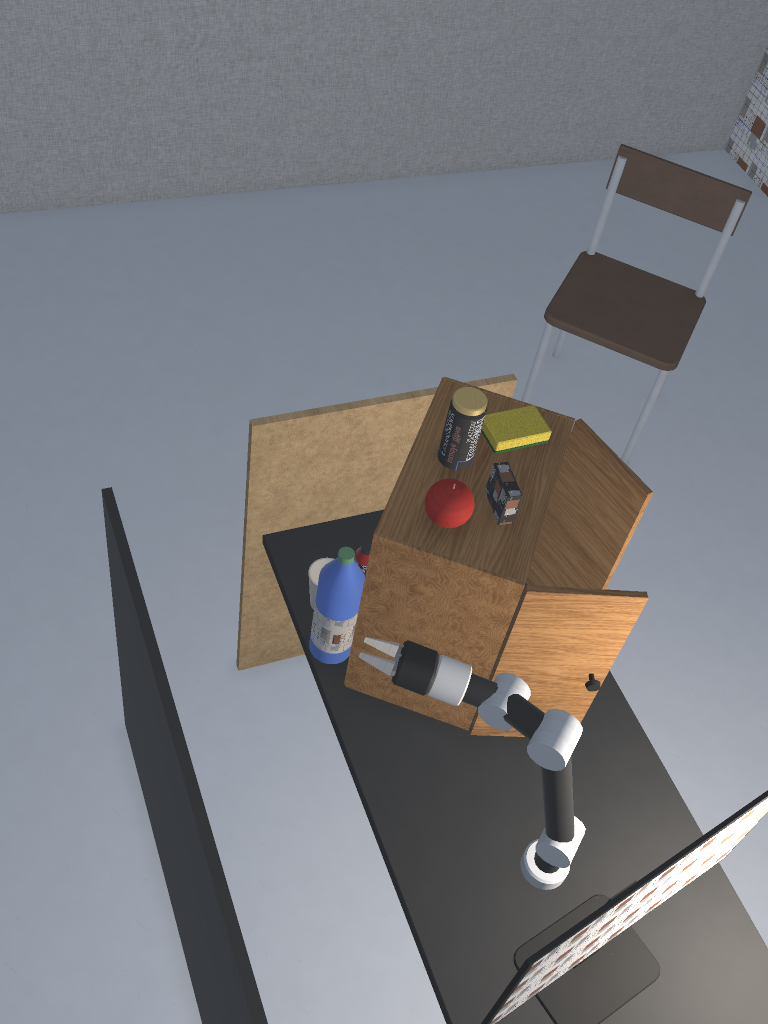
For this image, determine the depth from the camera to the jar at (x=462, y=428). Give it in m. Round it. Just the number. 1.8
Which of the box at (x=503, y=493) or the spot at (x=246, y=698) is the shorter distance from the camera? box at (x=503, y=493)
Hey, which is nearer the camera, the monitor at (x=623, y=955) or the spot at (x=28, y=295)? monitor at (x=623, y=955)
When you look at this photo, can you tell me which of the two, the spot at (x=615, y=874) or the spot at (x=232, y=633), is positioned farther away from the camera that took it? spot at (x=232, y=633)
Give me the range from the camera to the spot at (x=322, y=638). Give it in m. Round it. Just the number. 2.1
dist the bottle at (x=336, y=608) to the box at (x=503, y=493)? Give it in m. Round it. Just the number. 0.4
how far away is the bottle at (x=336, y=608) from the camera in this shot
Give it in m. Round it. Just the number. 2.1
